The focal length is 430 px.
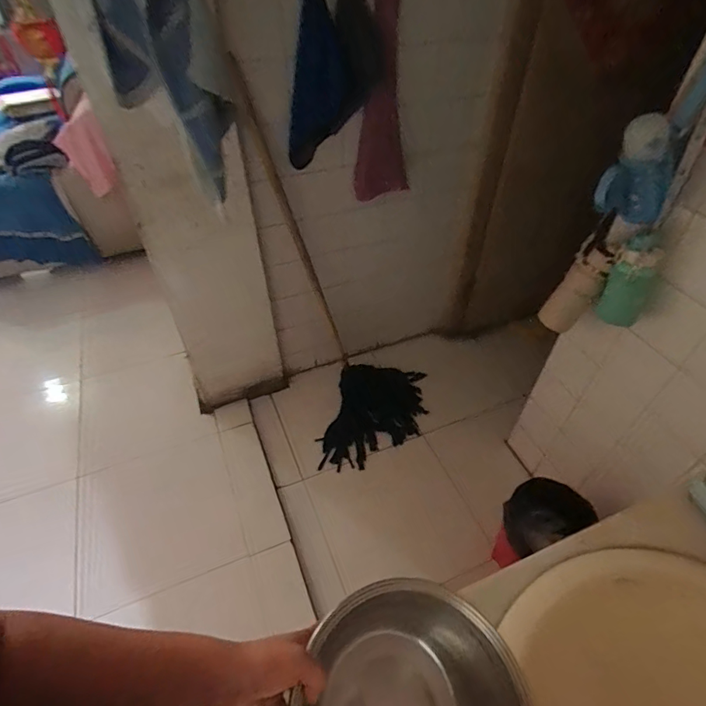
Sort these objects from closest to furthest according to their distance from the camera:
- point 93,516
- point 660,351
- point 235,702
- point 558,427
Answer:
1. point 235,702
2. point 660,351
3. point 558,427
4. point 93,516

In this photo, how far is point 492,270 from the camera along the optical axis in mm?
1743

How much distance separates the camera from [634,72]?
1.289m

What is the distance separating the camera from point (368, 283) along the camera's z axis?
171.5 centimetres

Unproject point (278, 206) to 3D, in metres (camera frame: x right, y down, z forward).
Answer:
(-0.227, -0.444, 1.309)

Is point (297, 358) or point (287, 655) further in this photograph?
point (297, 358)

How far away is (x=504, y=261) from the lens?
170.5cm

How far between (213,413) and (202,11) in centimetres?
140.6

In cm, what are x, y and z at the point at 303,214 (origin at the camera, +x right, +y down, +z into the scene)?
(-15.5, -43.6, 136.2)

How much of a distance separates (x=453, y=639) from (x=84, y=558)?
4.493 ft

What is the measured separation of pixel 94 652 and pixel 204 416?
1321 mm

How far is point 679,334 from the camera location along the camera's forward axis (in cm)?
89.4

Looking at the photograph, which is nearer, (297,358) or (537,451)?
(537,451)

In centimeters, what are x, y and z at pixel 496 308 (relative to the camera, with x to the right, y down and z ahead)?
(60.7, -18.8, 182.8)

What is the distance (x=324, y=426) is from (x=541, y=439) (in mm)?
752

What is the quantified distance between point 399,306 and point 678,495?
1.221m

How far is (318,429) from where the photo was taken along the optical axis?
1.619 m

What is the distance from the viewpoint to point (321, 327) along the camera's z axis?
1688 mm

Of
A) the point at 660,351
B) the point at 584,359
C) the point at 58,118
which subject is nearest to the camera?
the point at 660,351

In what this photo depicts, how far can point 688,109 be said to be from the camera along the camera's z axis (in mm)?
728

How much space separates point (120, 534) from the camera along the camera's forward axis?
144.6 cm

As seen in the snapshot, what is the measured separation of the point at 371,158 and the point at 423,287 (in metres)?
0.643

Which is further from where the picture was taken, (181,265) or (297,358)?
(297,358)
